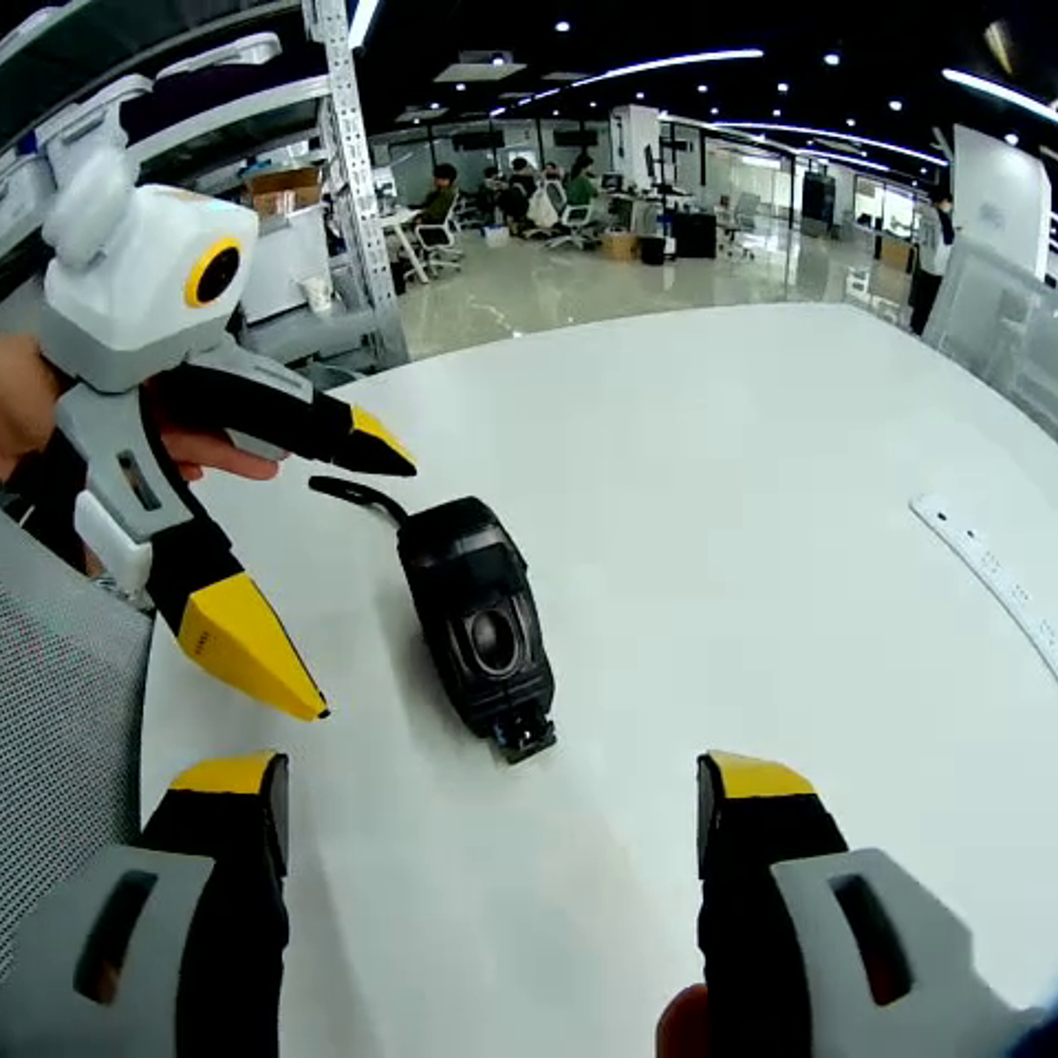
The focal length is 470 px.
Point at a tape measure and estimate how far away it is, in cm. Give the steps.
Location: (472, 616)
Opposite edges: (422, 618), (520, 555)
Apparent size = sqrt((520 - 422)**2 + (618 - 555)**2) = 117 px
Real size ~ 4.6 cm
Distance from the camera = focal length * real size / apparent size = 470 * 4.6 / 117 = 18.5 cm
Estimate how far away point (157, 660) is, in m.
0.256
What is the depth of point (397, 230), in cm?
355.8
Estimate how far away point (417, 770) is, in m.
0.195
